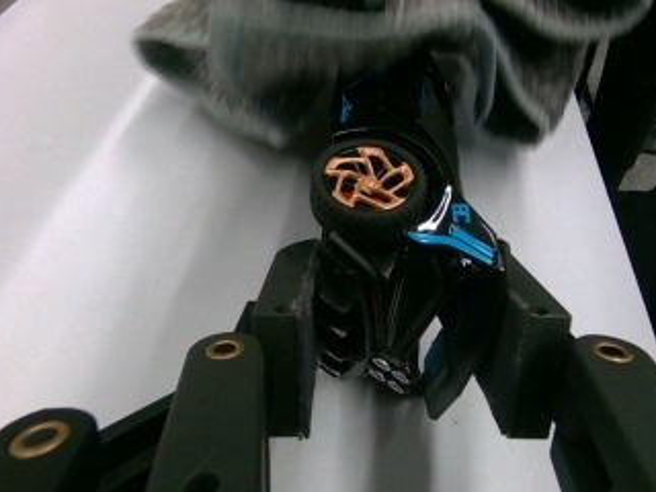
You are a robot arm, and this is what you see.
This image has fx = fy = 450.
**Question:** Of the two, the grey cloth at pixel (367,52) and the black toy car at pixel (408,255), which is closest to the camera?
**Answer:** the black toy car

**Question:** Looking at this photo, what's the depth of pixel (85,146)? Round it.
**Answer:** 18 cm

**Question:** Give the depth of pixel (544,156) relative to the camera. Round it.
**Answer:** 18 cm

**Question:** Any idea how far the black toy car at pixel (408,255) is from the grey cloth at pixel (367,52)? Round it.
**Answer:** 6 cm

